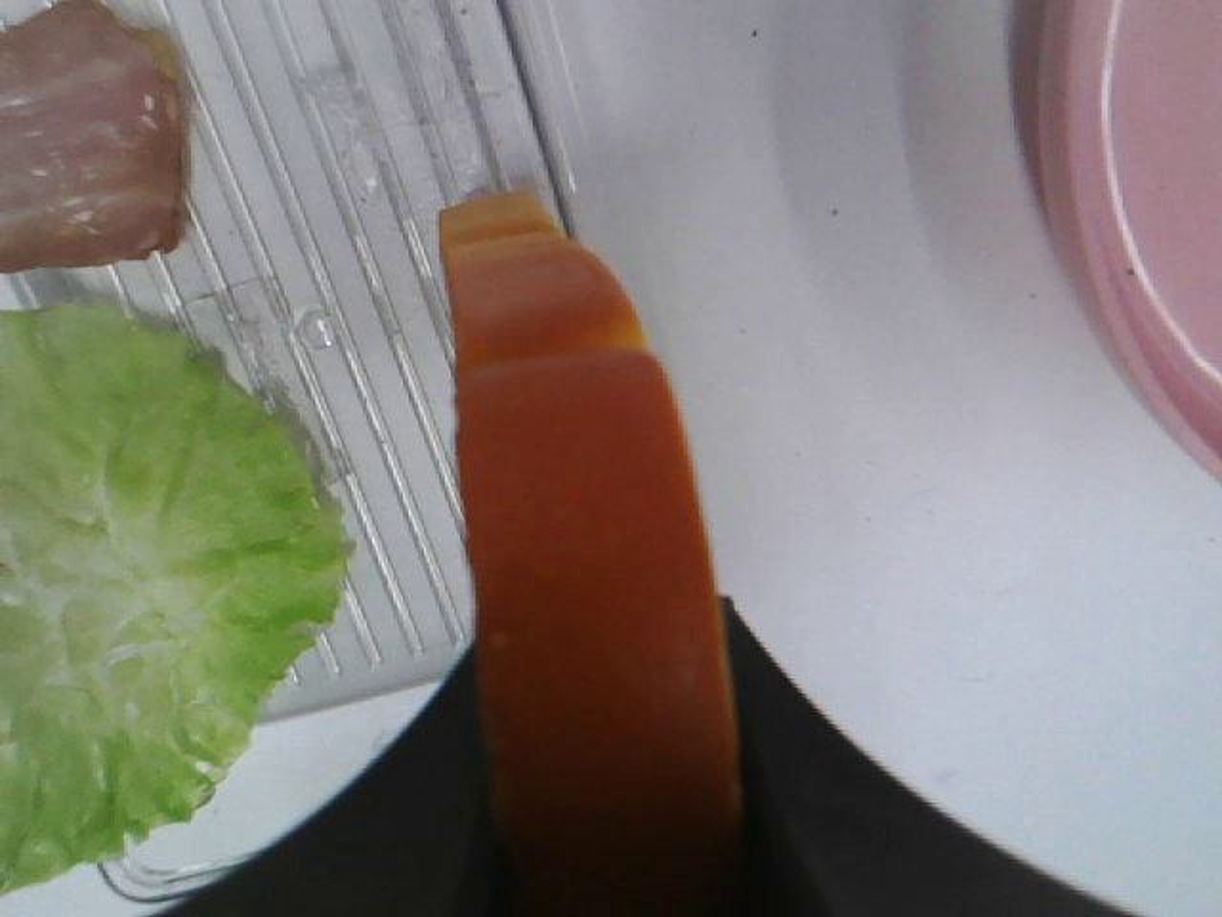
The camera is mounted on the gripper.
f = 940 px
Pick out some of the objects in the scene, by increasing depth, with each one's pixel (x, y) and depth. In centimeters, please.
1. pink plate: [1131, 90]; 18.4 cm
2. brown meat slice: [92, 106]; 19.4 cm
3. clear plastic tray: [329, 138]; 20.0 cm
4. green lettuce leaf: [168, 549]; 21.6 cm

